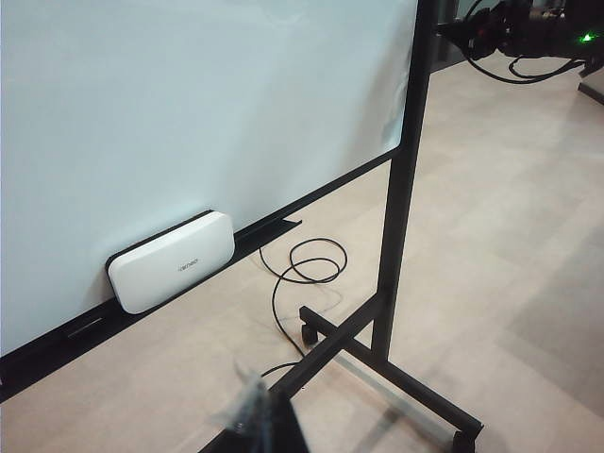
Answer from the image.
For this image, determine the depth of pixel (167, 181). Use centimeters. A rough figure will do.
The depth is 40 centimeters.
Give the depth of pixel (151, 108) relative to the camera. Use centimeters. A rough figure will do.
Depth: 37 centimeters.
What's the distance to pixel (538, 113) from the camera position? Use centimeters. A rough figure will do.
The depth is 265 centimeters.
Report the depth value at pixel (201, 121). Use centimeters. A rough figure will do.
Maybe 41 centimeters.
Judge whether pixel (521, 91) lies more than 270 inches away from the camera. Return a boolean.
false
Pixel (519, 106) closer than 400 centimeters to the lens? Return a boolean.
true
